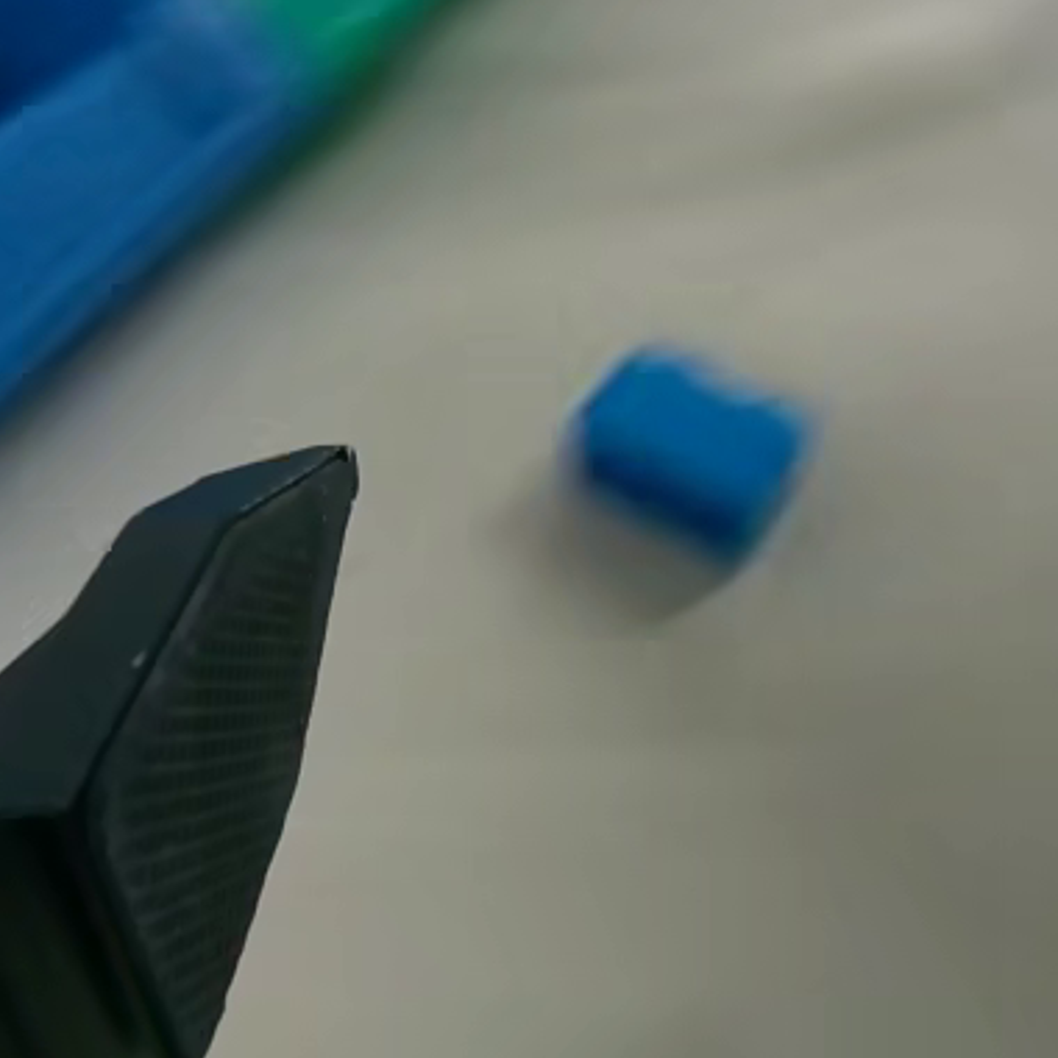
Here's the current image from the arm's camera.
- estimated width of the blue block @ 691,444: 3.4 centimetres
- the blue block @ 691,444 observed depth: 16.5 centimetres
